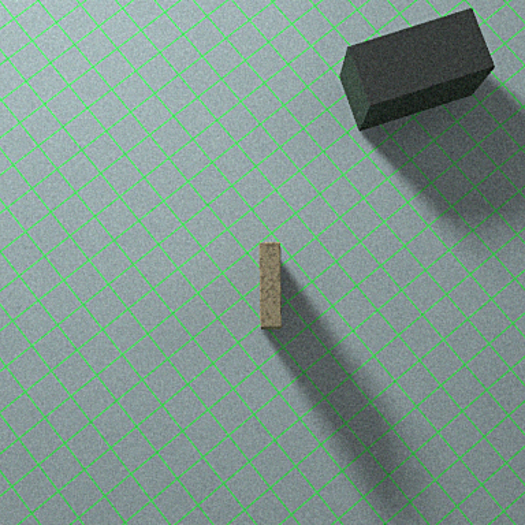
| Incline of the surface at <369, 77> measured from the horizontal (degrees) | 0 |
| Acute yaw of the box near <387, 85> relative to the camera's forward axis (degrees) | 76 |
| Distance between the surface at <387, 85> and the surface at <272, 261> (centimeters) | 15.3 |
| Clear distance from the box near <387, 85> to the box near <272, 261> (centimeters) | 11.8 |
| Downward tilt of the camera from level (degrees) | 83 |
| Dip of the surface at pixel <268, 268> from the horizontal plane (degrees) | 0 |
